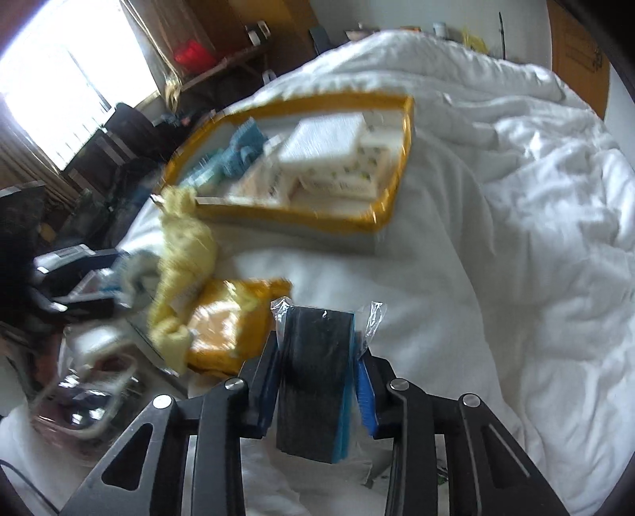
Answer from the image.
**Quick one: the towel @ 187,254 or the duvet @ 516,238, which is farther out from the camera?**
It would be the duvet.

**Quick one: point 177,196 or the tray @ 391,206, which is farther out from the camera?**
It would be point 177,196.

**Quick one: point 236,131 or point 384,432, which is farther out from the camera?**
It would be point 236,131.

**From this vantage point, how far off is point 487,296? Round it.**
8 inches from the camera.

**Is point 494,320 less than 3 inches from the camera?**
no

